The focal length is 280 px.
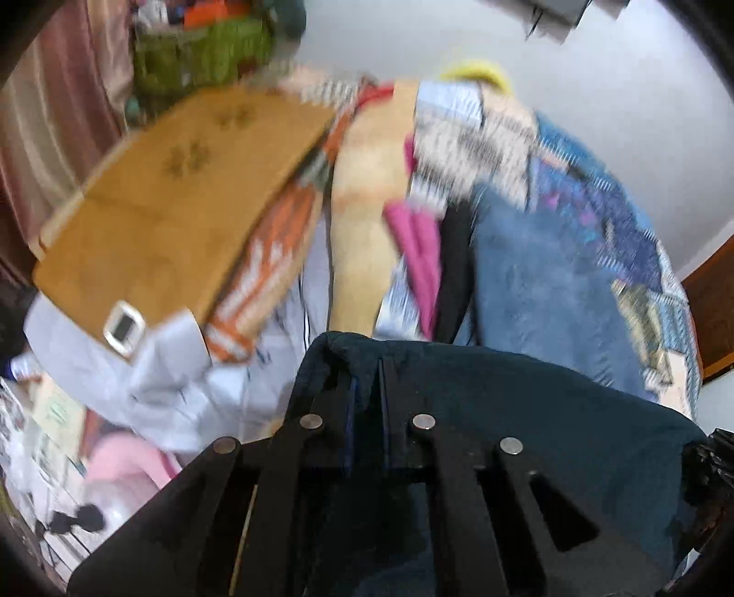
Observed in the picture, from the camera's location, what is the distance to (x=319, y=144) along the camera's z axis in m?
0.41

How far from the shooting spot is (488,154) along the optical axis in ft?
1.28

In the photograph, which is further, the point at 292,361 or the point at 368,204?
the point at 368,204

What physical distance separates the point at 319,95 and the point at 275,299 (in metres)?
0.49

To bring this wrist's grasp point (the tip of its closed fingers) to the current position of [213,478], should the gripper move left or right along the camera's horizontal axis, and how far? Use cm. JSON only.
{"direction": "left", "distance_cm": 3.7}

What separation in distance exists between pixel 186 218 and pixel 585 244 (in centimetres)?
49.0

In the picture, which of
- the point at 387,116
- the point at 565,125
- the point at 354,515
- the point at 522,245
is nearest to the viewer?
the point at 354,515

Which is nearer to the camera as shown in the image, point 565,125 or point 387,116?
point 387,116

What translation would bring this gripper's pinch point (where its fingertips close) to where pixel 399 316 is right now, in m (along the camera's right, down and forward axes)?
(0.027, -0.017, 0.110)

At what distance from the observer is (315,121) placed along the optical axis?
1.323 ft

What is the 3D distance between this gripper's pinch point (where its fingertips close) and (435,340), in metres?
0.13

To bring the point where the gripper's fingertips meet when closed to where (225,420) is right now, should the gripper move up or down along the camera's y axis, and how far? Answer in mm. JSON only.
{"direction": "down", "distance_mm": 80}

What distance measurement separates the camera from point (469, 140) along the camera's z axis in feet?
1.26

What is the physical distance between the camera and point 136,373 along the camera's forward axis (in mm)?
156

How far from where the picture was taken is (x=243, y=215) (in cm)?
28.5

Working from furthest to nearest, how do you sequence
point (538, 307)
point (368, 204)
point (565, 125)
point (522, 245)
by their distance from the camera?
point (565, 125)
point (368, 204)
point (522, 245)
point (538, 307)

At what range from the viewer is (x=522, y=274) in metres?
0.24

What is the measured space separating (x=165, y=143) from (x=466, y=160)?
1.549 ft

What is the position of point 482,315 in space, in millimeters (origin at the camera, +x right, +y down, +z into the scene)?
(92, 15, 214)

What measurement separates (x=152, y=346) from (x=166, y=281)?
0.08m

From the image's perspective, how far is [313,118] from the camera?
406 mm

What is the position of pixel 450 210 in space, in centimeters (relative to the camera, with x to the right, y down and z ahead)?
(8.9, -9.3, 28.9)

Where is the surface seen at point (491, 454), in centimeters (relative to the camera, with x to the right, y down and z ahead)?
(3.3, 4.3, 6.3)

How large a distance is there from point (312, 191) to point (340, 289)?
21.8cm

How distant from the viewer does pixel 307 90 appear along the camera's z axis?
0.50 meters

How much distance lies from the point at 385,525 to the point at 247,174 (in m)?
0.37
